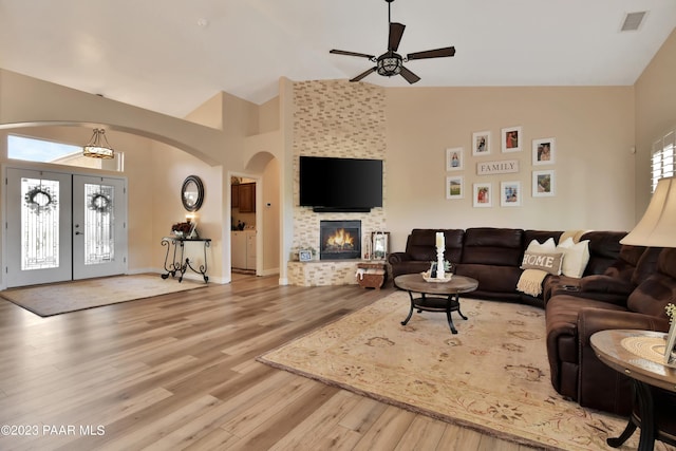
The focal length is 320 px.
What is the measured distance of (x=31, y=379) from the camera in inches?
91.4

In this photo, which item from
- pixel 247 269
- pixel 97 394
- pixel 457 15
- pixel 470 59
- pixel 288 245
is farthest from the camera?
pixel 247 269

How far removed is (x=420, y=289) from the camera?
126 inches

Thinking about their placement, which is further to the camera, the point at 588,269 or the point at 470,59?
the point at 470,59

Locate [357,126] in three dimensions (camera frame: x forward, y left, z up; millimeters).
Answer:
(6223, -378, 1922)

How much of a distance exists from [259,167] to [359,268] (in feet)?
9.97

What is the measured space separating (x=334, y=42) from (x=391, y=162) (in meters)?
2.33

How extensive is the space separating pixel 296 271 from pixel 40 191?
505 cm

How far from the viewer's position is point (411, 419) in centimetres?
185

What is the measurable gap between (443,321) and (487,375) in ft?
4.18

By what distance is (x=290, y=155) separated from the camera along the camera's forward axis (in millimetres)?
5988

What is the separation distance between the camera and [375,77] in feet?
19.3

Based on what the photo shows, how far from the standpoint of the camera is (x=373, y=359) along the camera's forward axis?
104 inches

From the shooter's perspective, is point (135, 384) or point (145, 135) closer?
point (135, 384)

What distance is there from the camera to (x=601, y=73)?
4430 mm

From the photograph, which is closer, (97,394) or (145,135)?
(97,394)

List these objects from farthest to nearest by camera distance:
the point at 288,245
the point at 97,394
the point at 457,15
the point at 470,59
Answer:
the point at 288,245, the point at 470,59, the point at 457,15, the point at 97,394

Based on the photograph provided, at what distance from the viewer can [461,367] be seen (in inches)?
98.1

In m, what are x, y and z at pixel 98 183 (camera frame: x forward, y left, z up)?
(6.83, 5.09, 0.90)

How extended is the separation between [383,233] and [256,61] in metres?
3.80

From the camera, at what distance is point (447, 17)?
3.84 meters

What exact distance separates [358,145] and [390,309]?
133 inches

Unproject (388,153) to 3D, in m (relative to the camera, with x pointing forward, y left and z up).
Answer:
(6.27, -0.98, 1.40)
